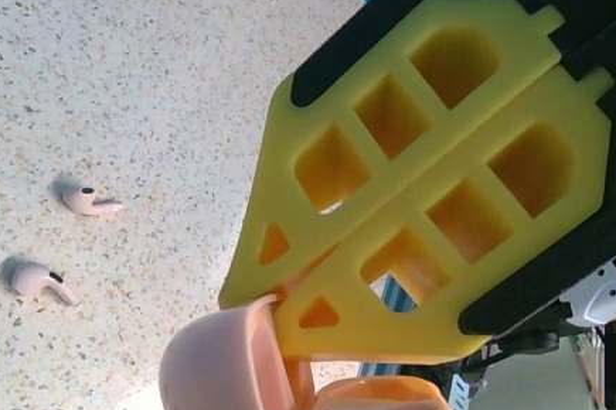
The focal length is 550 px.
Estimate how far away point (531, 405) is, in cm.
73.1
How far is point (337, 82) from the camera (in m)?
0.08
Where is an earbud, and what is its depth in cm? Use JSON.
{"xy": [81, 202], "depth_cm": 28.4}
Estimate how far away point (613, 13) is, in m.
0.08
